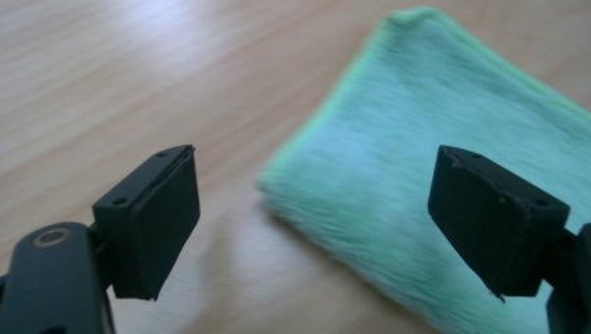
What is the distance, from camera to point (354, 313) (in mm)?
114

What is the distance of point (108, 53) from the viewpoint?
16.5 centimetres

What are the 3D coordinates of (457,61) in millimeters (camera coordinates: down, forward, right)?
(-61, 174, 94)

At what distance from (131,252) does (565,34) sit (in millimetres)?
259

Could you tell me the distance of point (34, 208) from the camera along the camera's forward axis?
4.98 inches

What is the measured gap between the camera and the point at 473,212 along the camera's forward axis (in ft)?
0.270

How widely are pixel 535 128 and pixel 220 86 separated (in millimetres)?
165

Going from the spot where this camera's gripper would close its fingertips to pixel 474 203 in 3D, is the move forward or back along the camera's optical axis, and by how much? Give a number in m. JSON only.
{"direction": "back", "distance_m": 0.026}

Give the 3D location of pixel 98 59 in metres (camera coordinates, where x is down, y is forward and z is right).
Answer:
(-0.059, 0.163, -0.107)

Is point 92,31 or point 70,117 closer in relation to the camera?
point 70,117

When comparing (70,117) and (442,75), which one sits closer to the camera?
(70,117)

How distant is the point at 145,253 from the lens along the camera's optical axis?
2.72 inches

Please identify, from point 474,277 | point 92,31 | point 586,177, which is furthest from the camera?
point 92,31

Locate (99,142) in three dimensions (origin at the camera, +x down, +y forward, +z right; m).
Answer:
(-0.012, 0.141, -0.092)

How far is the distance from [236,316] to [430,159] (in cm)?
11.0

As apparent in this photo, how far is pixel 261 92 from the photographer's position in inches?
6.22

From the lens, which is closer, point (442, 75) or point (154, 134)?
point (154, 134)

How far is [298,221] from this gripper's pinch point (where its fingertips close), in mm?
35

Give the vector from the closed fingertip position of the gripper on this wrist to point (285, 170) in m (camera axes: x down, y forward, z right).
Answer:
(0.006, 0.031, -0.010)

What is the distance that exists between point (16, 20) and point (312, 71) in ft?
0.563

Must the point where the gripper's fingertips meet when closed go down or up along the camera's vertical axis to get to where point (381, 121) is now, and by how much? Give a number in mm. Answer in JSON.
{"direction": "up", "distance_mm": 18}

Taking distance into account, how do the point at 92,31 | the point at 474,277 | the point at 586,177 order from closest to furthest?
the point at 474,277
the point at 586,177
the point at 92,31

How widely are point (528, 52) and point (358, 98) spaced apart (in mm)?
114

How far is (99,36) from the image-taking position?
17.0 cm

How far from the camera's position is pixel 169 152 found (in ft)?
0.302

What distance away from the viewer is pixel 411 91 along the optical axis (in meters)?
0.163

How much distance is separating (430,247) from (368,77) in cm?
9.3
